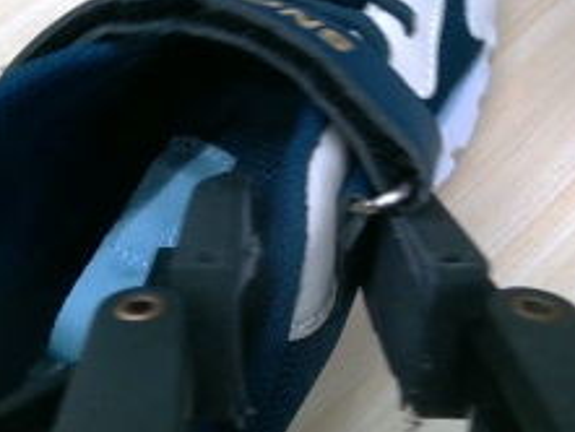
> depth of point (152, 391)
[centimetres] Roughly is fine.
6
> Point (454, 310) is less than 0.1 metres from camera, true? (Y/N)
Y
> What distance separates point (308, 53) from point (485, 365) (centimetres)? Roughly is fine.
5
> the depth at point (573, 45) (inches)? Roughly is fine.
7
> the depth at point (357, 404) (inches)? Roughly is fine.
6
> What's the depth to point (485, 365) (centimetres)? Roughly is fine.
7
